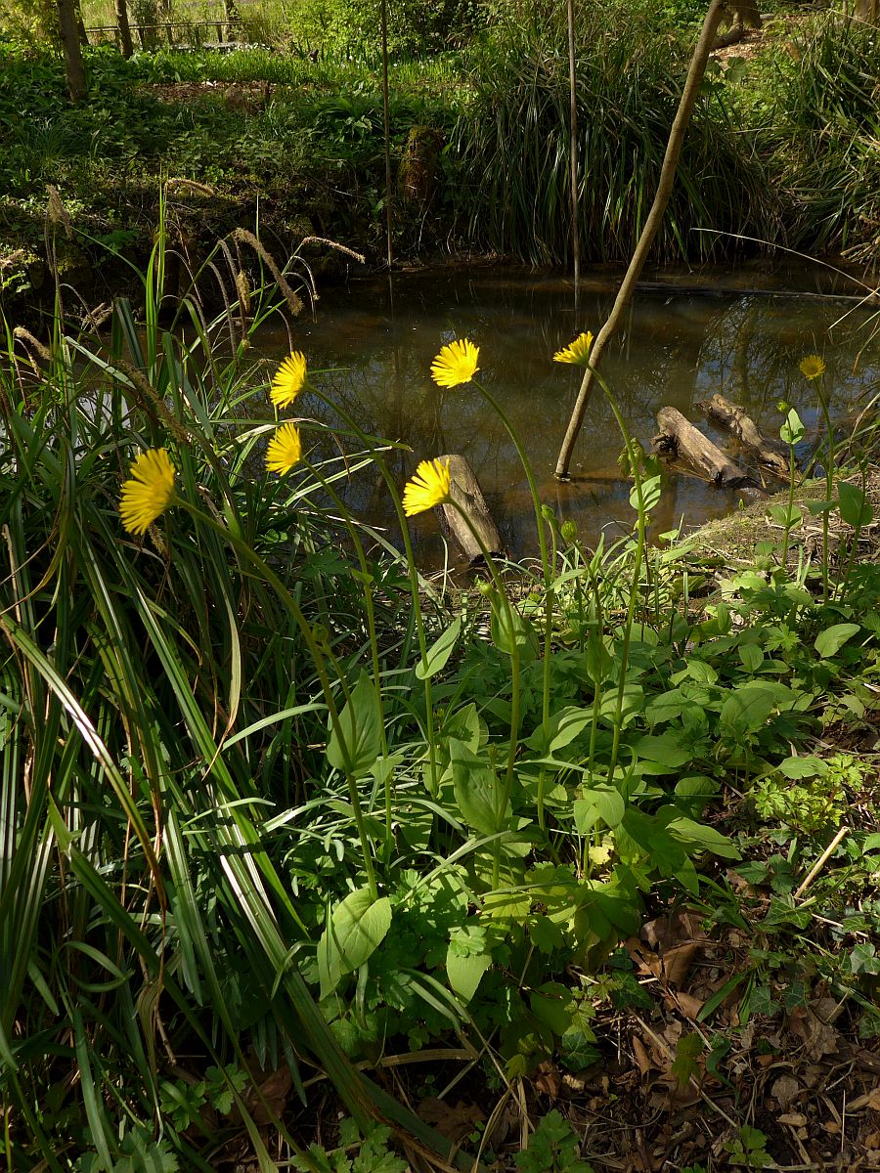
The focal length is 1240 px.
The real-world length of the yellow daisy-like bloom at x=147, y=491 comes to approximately 69 mm.
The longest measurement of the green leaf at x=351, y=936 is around 102 mm.
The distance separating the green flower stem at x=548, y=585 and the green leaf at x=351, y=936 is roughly 360 mm.
